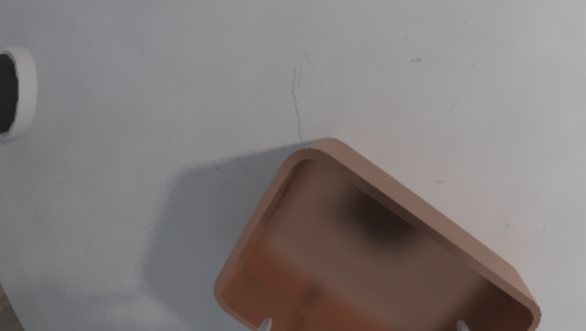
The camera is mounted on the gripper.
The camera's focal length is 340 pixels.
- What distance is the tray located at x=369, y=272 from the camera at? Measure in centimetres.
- The camera is 19.8 cm from the tray located at x=369, y=272.
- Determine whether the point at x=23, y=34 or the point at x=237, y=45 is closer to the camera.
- The point at x=237, y=45.
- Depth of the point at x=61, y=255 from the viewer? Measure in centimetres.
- It's about 29.7 cm away.
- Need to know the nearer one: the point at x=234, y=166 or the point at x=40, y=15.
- The point at x=234, y=166 is nearer the lens.
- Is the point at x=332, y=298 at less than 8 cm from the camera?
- no
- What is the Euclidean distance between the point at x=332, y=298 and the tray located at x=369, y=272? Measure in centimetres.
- Best guess: 3.2 cm.
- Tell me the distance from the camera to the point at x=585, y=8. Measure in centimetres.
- It's roughly 13.1 cm from the lens.
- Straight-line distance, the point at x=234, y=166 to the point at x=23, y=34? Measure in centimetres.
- approx 28.8 cm
